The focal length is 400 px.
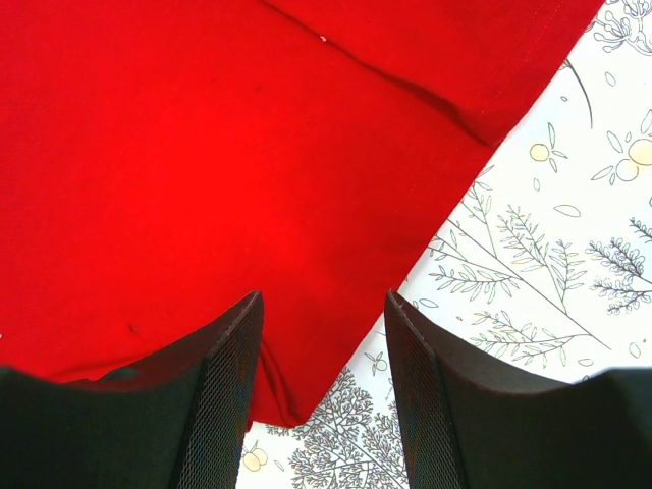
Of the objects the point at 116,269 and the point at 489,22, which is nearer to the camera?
the point at 489,22

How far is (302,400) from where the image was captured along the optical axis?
208 millimetres

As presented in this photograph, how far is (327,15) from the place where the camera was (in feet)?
0.638

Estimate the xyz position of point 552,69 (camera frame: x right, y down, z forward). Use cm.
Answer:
(10.1, -8.0, 17.7)

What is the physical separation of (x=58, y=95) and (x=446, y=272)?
0.786ft

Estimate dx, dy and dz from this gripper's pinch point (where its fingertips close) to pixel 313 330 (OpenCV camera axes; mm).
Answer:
(-5, 23, 57)

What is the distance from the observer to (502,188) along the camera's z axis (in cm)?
18.6

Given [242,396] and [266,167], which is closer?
[242,396]

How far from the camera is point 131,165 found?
222mm

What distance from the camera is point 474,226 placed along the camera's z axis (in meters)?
0.190

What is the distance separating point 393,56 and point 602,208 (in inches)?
4.64

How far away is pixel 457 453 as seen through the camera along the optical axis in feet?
0.213

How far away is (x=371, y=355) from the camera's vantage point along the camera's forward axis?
0.203 meters

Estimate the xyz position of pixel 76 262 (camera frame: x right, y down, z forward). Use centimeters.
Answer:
(-14.6, 0.8, 23.1)

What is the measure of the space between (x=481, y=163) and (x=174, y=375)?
6.46 inches

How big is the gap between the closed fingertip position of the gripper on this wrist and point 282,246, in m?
0.064

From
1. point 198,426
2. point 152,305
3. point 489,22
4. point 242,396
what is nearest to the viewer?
point 198,426

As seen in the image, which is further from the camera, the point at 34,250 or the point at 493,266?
the point at 34,250

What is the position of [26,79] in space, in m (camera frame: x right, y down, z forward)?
(-0.176, -0.099, 0.233)

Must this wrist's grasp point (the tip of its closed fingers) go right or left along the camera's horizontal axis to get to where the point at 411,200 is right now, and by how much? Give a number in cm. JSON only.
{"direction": "right", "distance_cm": 4.2}

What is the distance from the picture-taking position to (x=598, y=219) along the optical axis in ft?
0.584

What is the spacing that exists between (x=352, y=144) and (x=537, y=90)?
86 millimetres

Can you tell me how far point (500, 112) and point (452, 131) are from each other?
22mm

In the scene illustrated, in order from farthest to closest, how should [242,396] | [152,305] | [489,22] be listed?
1. [152,305]
2. [489,22]
3. [242,396]

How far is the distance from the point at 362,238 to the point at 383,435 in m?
0.101

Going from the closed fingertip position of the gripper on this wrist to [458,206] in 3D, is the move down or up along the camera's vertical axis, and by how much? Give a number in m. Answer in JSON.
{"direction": "up", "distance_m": 0.039}

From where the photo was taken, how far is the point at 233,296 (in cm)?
21.4
